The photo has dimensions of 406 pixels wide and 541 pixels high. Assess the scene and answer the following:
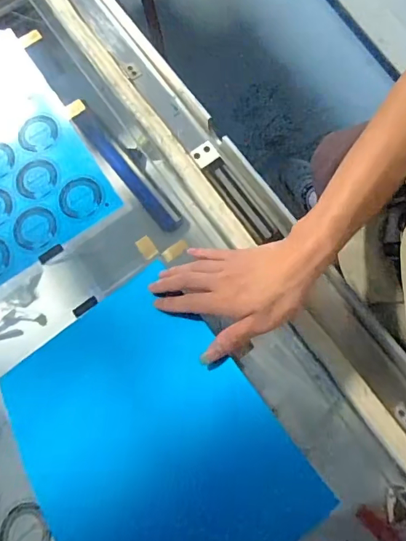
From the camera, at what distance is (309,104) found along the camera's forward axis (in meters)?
1.521

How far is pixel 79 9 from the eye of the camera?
0.619 meters

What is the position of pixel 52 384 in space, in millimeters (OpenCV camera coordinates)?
(-154, 108, 522)

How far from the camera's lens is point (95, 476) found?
1.594 feet

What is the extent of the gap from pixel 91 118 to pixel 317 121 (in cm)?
106.7

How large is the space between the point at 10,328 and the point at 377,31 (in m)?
1.277

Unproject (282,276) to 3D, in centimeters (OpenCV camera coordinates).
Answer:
(7.5, -0.1, 42.7)

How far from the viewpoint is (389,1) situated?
4.117 feet

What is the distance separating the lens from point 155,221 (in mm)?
819

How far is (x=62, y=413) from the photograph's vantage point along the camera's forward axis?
1.675 feet

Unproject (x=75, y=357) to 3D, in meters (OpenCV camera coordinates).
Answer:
(-0.134, 0.083, 0.526)

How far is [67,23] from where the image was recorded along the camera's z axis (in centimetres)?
60.6

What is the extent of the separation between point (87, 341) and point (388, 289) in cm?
33.6

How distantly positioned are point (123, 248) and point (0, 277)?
285 mm

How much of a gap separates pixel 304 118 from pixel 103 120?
3.432 ft

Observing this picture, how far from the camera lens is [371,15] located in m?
1.273

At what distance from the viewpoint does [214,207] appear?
21.94 inches

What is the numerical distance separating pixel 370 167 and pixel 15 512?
0.500 metres
